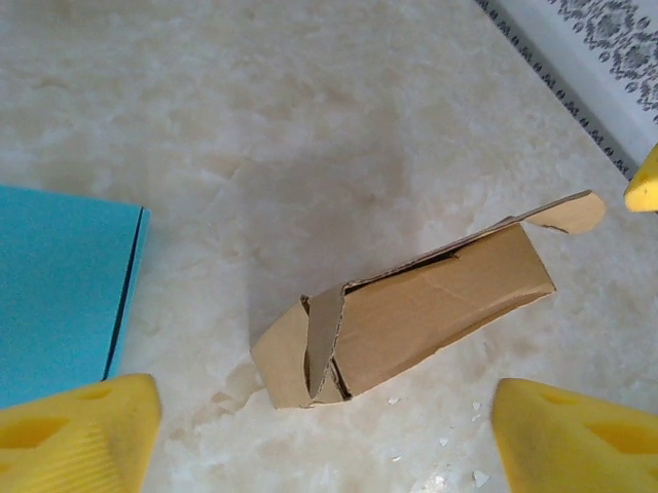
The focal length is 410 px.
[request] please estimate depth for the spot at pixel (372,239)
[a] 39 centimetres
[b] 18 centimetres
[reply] a
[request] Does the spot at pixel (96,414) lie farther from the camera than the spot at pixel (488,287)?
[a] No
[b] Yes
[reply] a
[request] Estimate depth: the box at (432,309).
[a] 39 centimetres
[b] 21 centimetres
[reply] b
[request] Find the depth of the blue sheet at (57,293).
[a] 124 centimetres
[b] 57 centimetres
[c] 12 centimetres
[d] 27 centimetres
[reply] d
